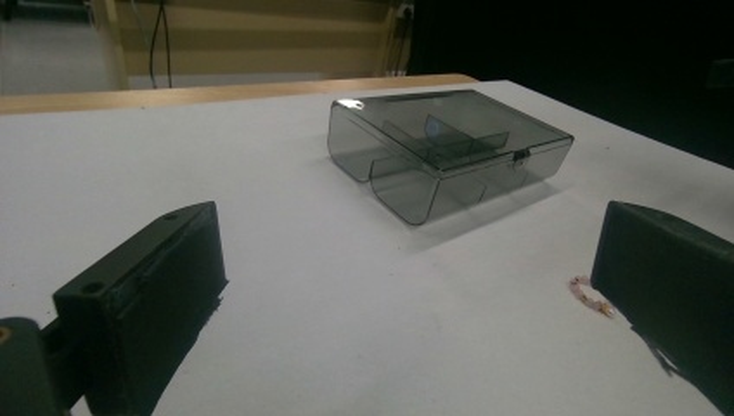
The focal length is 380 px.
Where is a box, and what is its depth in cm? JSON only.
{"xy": [390, 148], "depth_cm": 25.7}
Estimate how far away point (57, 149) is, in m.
0.27
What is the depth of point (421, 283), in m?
0.22
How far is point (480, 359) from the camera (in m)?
0.18
